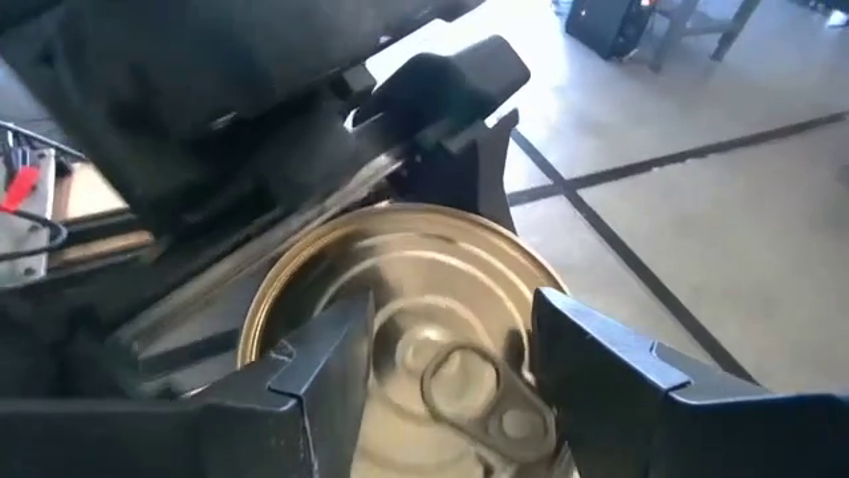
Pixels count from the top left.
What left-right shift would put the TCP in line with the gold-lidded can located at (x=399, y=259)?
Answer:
Left by 1.7 cm
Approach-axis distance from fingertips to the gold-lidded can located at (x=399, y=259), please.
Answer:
1.4 cm
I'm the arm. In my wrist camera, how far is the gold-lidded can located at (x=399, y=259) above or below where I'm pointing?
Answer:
Up by 0.9 cm
